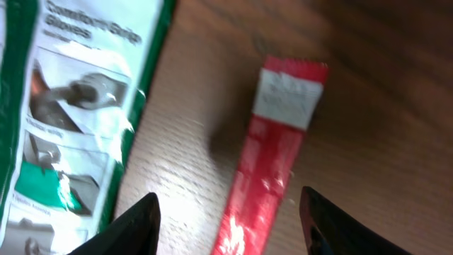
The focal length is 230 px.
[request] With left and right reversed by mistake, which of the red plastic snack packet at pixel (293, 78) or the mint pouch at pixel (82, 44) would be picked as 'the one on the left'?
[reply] the red plastic snack packet
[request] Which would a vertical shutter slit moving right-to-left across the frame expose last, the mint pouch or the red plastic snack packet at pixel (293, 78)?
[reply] the mint pouch
